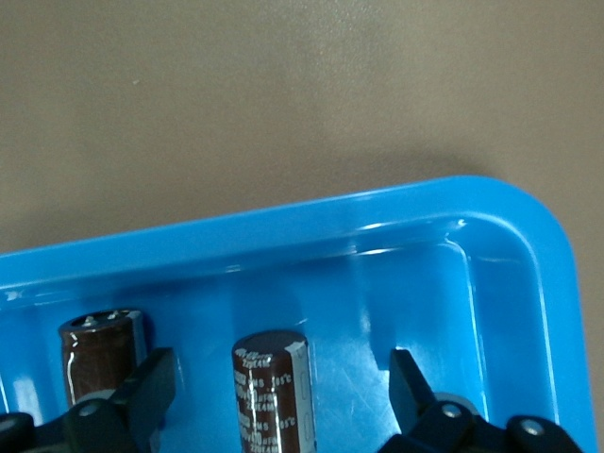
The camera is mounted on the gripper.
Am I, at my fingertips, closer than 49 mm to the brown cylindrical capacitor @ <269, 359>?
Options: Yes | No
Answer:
Yes
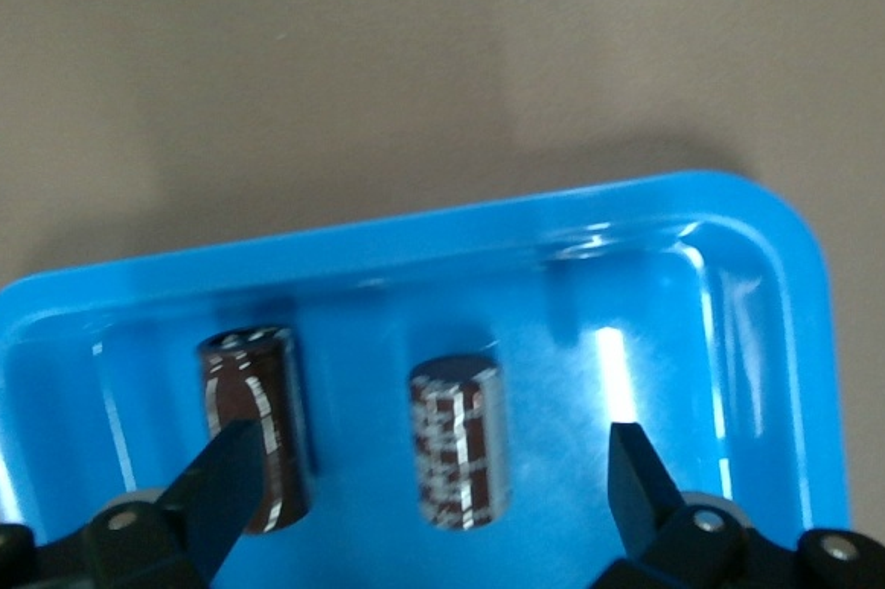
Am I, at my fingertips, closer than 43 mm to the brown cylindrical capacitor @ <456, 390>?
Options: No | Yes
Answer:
Yes
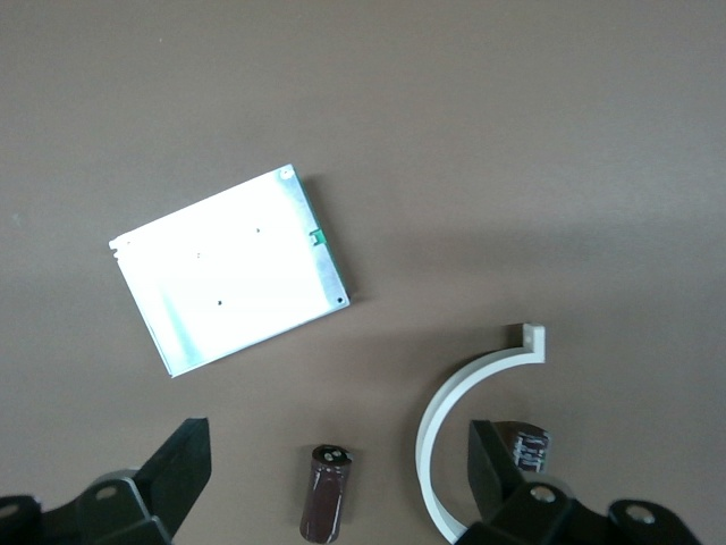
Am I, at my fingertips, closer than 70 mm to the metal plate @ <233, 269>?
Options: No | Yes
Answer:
No
